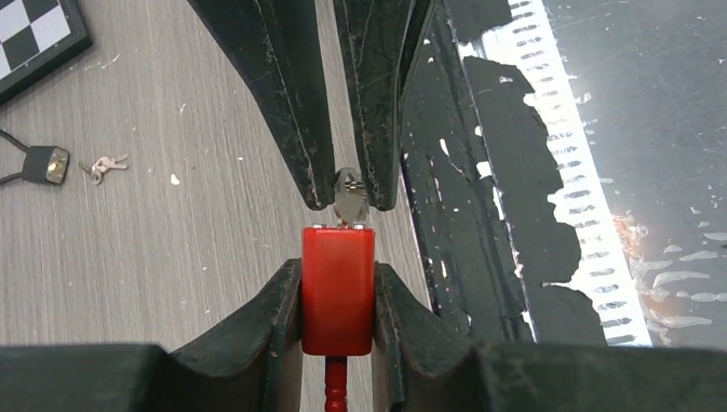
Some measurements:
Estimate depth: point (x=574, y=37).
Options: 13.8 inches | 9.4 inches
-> 13.8 inches
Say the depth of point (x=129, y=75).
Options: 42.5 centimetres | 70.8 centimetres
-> 42.5 centimetres
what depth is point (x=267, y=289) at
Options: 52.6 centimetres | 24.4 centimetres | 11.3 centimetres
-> 11.3 centimetres
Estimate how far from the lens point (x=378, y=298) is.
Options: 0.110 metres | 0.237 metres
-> 0.110 metres
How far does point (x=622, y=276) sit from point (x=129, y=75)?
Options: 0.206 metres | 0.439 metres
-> 0.439 metres
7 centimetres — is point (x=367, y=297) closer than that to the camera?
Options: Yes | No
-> No
